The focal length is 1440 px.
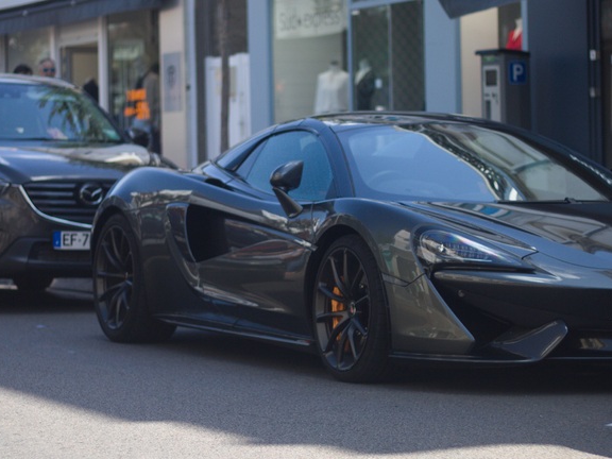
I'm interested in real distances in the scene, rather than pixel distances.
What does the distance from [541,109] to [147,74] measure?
32.5 ft

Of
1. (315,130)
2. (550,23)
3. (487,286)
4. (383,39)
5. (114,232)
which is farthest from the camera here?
(383,39)

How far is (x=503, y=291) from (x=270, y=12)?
14870mm

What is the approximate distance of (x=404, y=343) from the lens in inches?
243

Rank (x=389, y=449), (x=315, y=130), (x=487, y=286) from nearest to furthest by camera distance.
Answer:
(x=389, y=449), (x=487, y=286), (x=315, y=130)

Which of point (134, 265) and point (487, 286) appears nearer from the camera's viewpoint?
point (487, 286)

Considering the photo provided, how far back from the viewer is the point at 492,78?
47.8ft

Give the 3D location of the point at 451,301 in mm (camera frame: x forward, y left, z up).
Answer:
(6050, -608, -301)

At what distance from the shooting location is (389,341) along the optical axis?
6257 mm

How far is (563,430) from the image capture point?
530 centimetres

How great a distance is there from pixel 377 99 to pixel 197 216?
10.1m

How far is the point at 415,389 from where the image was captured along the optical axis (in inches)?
251

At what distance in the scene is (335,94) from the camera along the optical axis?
18999 mm

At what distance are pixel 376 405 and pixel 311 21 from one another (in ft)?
46.0

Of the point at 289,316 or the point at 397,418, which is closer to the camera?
the point at 397,418

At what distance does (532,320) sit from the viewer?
5932mm

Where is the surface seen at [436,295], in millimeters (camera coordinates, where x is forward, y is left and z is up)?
(6042, -545, -278)

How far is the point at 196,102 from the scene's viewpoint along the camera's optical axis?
22.8 metres

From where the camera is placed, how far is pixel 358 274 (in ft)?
21.1

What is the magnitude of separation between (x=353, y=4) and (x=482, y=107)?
4.01 m

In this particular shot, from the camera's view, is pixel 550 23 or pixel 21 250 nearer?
pixel 21 250

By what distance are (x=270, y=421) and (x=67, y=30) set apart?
22530 mm

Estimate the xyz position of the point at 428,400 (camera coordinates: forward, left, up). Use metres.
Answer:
(6.09, -0.52, -0.72)
